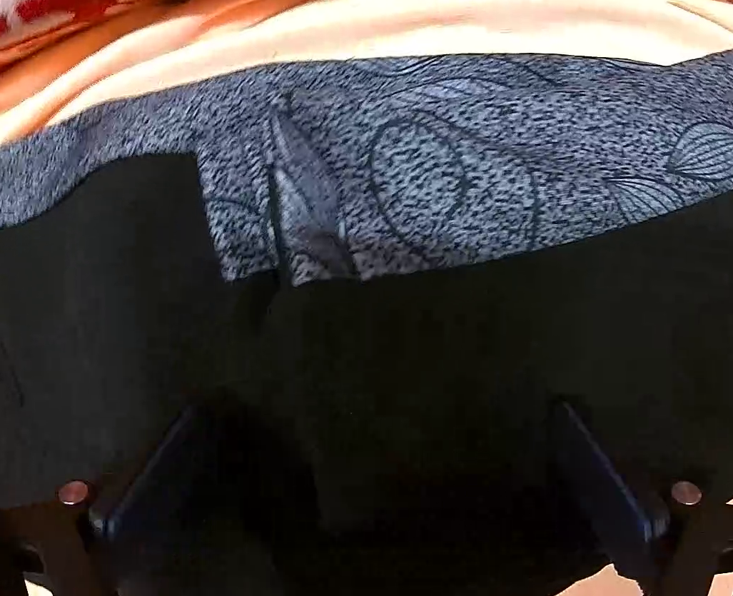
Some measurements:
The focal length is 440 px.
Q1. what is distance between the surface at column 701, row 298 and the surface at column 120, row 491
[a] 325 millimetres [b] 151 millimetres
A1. [b]

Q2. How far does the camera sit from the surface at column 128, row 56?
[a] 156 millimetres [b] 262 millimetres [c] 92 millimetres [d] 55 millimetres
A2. [a]

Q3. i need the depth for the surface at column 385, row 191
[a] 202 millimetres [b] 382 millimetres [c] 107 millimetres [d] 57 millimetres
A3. [c]

